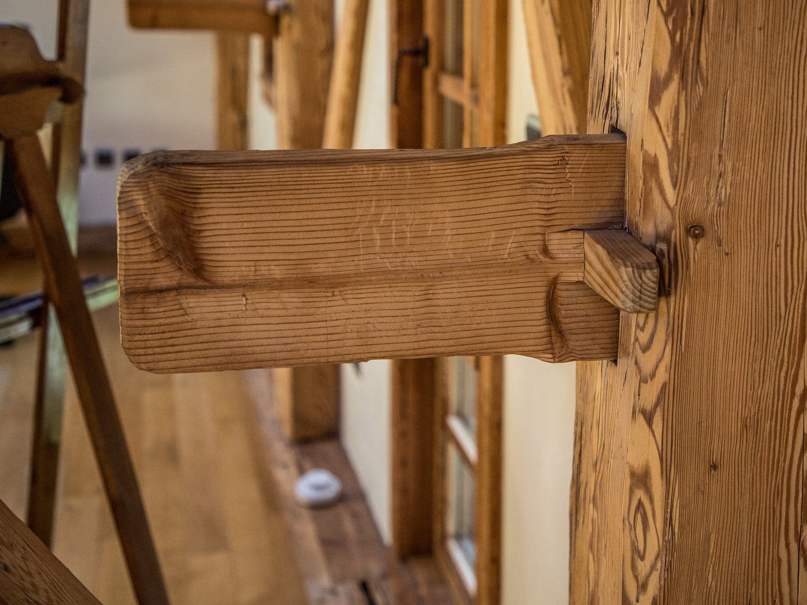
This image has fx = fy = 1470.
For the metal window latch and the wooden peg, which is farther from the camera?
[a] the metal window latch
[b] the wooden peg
[a]

